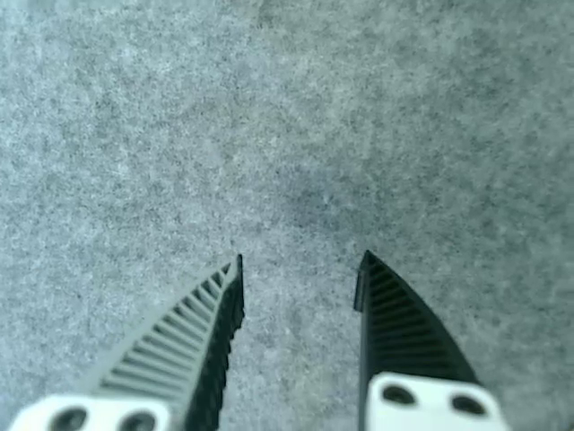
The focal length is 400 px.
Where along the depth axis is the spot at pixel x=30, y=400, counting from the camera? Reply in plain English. Roughly 183 mm from the viewpoint.
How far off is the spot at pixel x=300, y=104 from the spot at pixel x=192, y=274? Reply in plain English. Best guess: 80 mm.
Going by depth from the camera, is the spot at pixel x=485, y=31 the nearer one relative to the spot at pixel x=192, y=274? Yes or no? Yes.
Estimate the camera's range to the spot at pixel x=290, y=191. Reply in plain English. The camera is 156 mm from the spot at pixel x=290, y=191.
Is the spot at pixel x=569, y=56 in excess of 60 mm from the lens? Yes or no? Yes.
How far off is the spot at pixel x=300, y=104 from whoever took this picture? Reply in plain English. Looks like 150 mm.
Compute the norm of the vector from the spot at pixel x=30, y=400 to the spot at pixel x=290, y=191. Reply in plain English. It comes to 152 mm.
